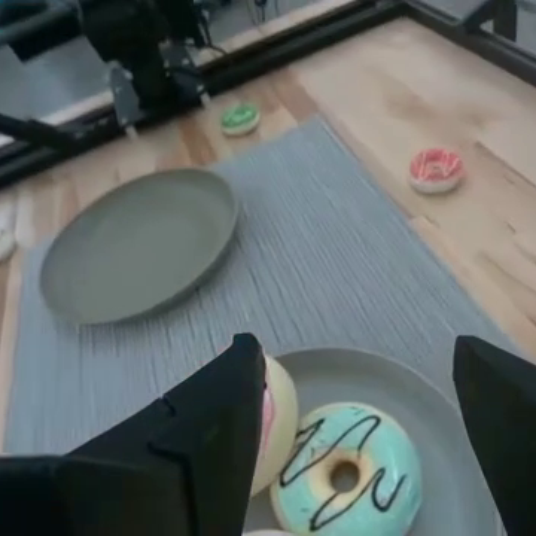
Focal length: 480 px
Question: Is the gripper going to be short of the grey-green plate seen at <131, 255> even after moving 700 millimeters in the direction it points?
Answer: no

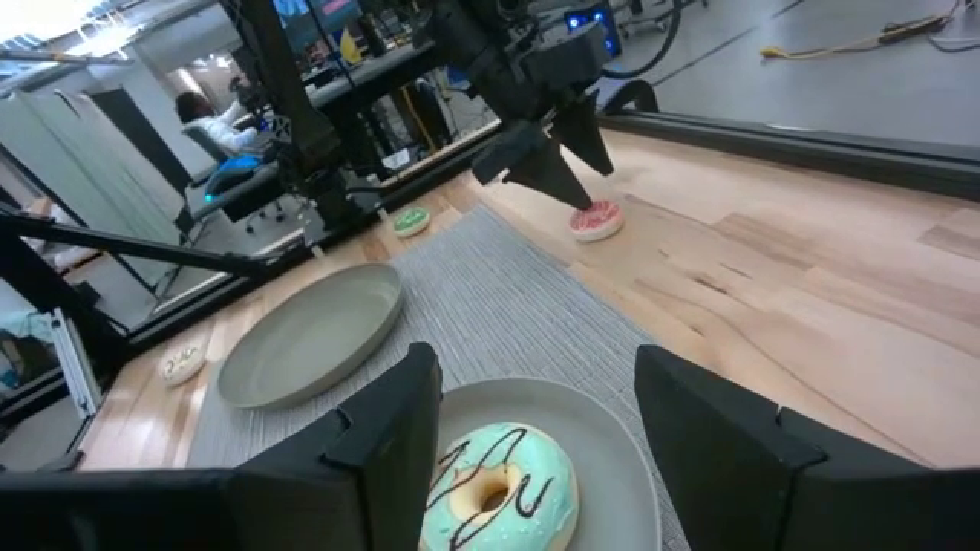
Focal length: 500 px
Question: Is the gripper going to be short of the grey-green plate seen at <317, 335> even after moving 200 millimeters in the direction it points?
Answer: yes

